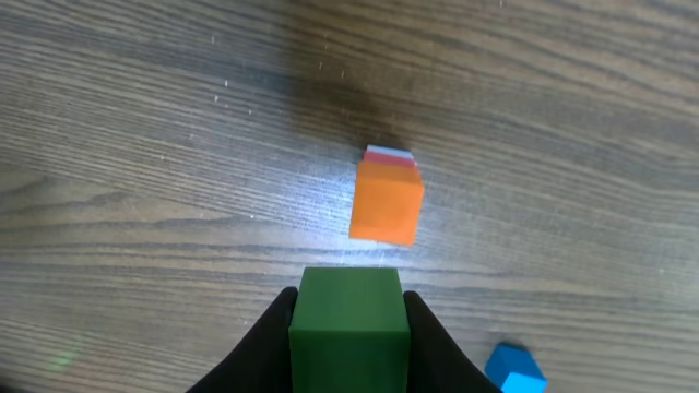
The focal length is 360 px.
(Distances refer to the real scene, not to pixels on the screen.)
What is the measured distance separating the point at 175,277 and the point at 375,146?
0.164m

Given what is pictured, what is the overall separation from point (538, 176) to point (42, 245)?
12.88 inches

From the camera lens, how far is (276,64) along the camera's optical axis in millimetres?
196

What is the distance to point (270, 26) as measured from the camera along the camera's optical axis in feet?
0.622

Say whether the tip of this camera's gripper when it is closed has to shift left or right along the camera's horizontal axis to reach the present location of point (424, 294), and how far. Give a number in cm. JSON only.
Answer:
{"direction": "right", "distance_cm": 4.9}

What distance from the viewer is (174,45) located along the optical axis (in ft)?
0.641

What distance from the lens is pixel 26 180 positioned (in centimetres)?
22.7

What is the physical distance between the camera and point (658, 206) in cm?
21.1

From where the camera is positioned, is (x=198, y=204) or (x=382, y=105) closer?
(x=382, y=105)

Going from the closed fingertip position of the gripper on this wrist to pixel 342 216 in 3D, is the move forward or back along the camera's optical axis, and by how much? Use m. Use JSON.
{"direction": "forward", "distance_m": 0.126}

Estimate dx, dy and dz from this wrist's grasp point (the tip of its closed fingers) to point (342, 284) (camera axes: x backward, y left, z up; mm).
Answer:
(5, 2, 7)

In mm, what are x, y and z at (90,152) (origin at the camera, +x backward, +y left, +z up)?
(-218, 160, 30)

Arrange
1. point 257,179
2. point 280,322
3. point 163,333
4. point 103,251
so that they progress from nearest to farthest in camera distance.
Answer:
point 280,322 < point 257,179 < point 103,251 < point 163,333

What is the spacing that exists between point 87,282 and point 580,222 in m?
0.332

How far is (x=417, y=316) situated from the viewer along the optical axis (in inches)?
3.08

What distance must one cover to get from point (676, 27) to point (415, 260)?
0.603ft

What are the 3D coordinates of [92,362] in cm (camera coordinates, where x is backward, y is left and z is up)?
(-27.5, 20.1, -12.7)

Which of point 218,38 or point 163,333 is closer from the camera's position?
point 218,38

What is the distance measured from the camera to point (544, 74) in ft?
0.624

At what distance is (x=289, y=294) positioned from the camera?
0.292 feet

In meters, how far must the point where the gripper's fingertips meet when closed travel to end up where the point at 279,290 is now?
0.158

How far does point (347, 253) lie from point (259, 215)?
2.43 inches

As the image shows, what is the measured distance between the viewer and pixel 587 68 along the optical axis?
0.188 meters

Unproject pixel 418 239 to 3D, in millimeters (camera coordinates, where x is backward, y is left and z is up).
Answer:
(-226, -44, -25)

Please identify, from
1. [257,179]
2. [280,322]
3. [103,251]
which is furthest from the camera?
[103,251]

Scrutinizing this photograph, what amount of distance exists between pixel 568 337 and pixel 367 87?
21.8 centimetres

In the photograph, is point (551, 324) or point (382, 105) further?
point (551, 324)
